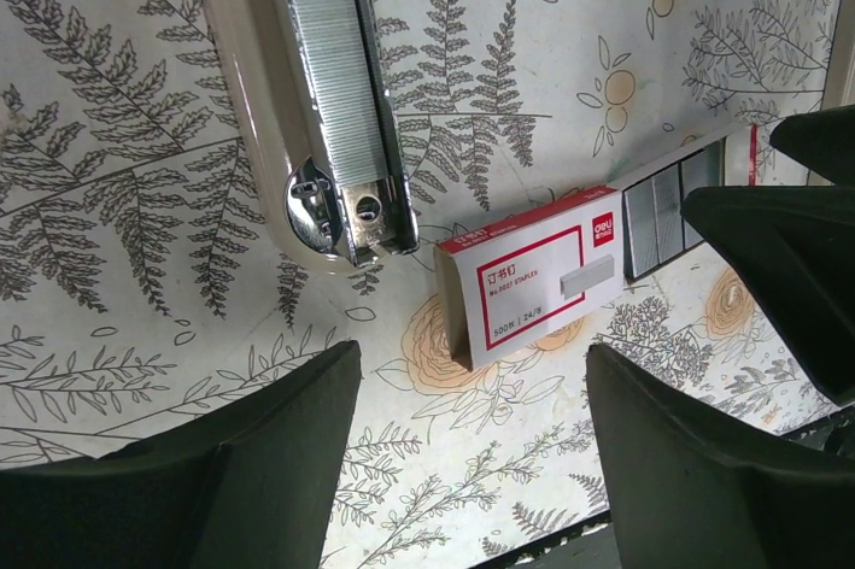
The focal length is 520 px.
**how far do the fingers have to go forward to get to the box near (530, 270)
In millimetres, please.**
21 millimetres

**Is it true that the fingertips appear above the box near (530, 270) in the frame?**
no

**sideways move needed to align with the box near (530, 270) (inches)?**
right: 0.7 inches

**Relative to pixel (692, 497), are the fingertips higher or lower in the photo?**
higher

